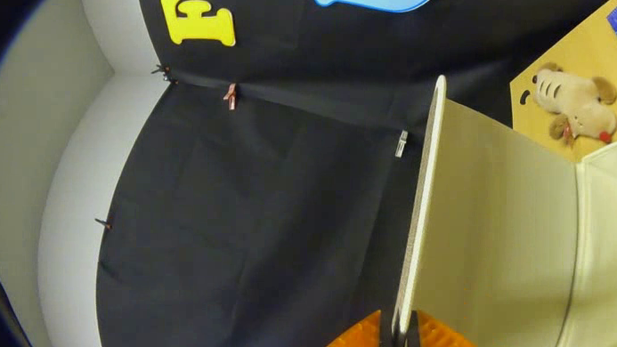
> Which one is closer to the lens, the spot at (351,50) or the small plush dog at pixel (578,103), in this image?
the small plush dog at pixel (578,103)
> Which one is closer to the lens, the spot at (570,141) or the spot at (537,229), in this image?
the spot at (537,229)
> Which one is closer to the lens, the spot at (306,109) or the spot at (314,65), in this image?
the spot at (314,65)
